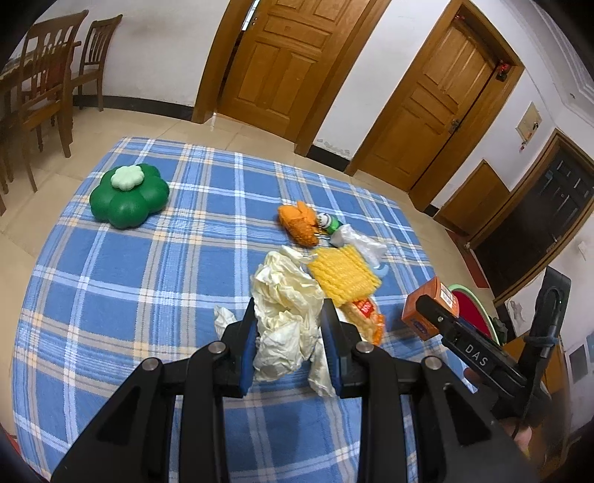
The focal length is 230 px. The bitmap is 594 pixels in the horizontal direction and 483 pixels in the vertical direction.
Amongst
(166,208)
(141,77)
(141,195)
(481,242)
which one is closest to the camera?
(141,195)

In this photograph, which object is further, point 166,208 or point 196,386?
point 166,208

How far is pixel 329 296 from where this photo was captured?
18.1 centimetres

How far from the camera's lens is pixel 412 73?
44.81 inches

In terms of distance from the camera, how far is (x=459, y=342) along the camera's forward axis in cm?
12.4

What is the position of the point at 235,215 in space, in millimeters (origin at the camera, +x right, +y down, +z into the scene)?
(-69, -35, 258)

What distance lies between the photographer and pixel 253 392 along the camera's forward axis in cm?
14.7

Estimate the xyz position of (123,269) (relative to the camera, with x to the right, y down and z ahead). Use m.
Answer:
(-0.153, 0.021, 0.162)

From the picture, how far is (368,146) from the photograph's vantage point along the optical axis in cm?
165.9

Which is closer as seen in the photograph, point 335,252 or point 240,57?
point 335,252

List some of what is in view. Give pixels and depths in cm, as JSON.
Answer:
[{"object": "blue plaid worktop", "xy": [148, 268], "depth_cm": 17.5}]

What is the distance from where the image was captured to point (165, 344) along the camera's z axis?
144mm

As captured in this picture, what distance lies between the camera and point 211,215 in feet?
0.802

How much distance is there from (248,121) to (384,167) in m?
1.347

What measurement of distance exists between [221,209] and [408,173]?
2326mm

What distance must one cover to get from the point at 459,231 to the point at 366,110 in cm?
185.0

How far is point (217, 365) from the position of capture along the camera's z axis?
68 mm

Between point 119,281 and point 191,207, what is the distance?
120 millimetres
